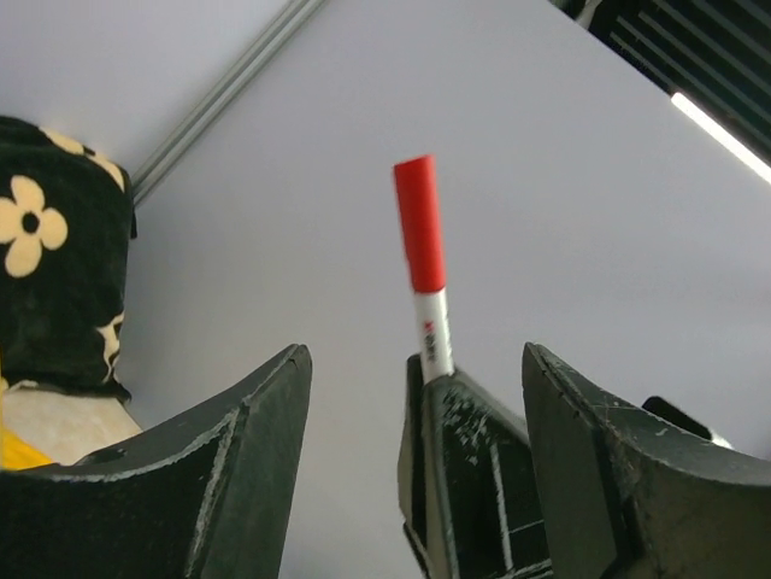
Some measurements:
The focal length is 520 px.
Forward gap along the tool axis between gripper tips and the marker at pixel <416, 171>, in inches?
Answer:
about 1.5 inches
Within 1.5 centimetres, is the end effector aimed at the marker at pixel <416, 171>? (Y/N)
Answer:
N
